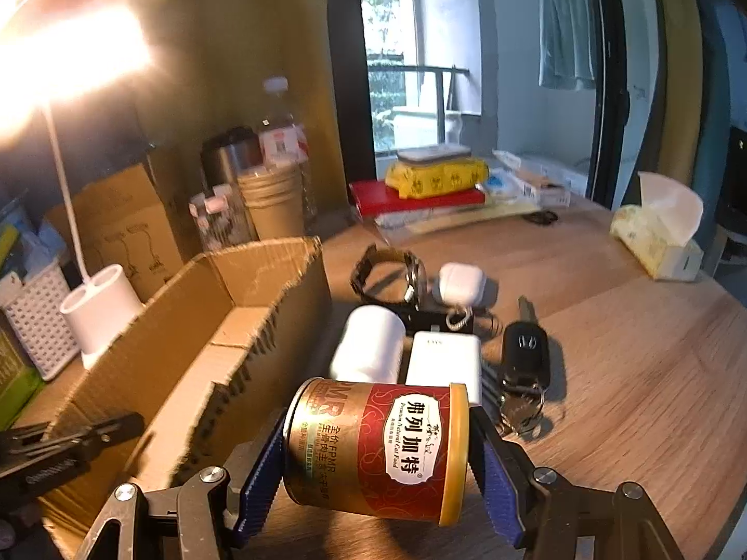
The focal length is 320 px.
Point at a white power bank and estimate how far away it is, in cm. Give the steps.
Position in the image: (445, 361)
Edge pixels: (408, 364), (481, 370)
Size in the image = √((481 − 408)² + (370 − 364)²) = 73 px
Actual size ≈ 4.6 cm
Distance = focal length × actual size ÷ size in the image = 320 × 4.6 ÷ 73 = 20.2 cm
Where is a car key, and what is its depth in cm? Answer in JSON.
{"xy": [525, 351], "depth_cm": 20.8}
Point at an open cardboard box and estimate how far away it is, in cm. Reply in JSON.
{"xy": [200, 325], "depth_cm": 26.0}
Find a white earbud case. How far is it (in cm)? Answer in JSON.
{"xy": [460, 283], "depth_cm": 27.0}
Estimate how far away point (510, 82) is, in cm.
163.5
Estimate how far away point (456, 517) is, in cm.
8.7
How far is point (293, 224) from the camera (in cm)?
35.2
